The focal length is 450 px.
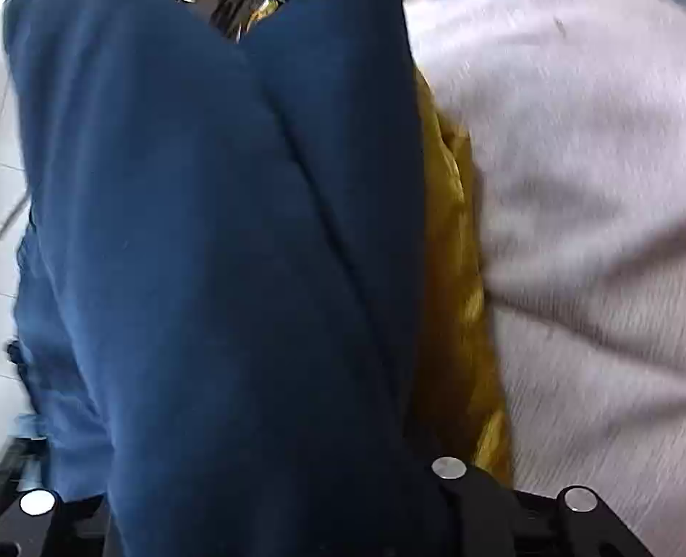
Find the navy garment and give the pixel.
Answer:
(222, 250)

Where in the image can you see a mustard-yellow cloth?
[461,322]

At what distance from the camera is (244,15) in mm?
610

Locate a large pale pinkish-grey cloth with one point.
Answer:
(671, 236)

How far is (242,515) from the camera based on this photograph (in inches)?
2.03

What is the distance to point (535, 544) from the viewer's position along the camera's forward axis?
0.213 ft

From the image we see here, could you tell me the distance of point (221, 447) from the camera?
0.178 ft
